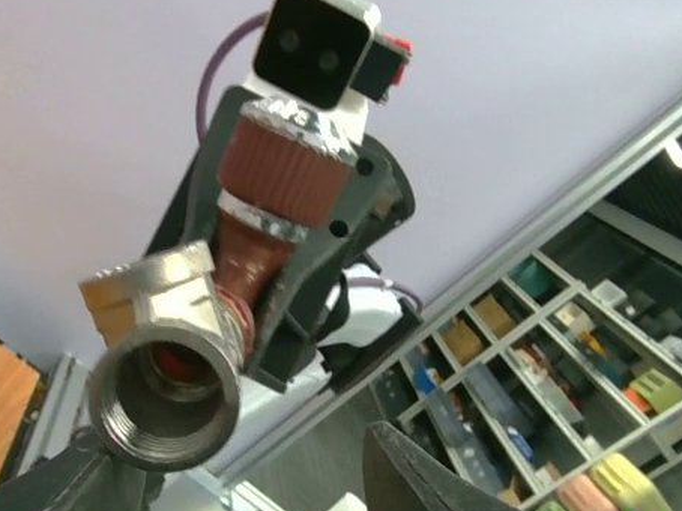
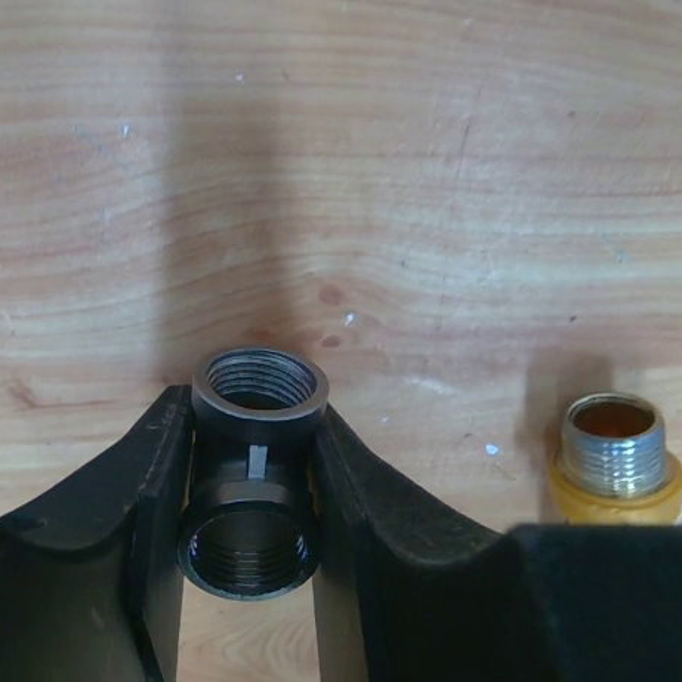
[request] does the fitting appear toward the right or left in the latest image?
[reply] Right
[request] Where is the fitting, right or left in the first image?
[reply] Left
